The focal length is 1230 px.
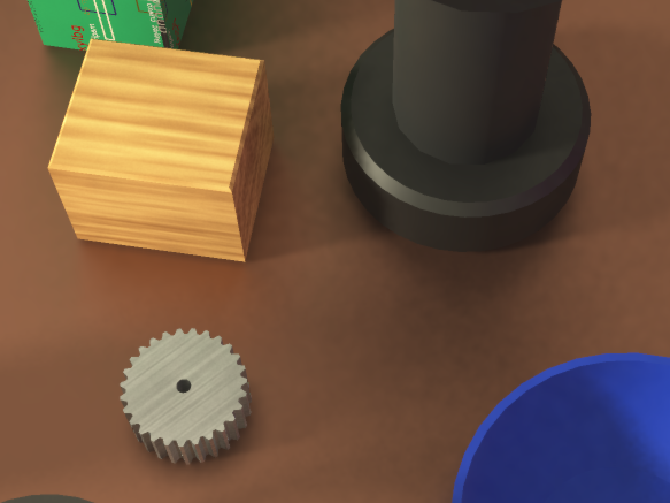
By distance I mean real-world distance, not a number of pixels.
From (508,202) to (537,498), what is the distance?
0.360 feet

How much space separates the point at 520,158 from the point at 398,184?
0.158 ft

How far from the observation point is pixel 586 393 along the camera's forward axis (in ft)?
1.412

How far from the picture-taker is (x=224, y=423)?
1.436ft

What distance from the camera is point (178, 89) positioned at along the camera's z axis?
0.463 meters

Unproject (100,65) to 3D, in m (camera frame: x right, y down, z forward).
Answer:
(-0.089, -0.071, 0.470)

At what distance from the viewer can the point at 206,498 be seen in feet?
1.453

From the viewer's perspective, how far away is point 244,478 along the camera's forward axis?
0.446 metres

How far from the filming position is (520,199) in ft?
1.513

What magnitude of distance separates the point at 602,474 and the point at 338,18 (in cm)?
23.3

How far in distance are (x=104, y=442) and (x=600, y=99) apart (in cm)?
25.0

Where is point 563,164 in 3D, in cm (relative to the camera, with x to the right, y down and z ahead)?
(8.7, -3.3, 46.7)

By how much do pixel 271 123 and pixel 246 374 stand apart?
0.368ft

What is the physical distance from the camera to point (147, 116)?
18.01 inches

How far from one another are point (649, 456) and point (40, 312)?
0.777ft

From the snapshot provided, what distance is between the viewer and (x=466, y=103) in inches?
17.05

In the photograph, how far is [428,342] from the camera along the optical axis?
1.543 feet

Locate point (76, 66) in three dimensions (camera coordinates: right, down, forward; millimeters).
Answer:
(-112, -80, 538)
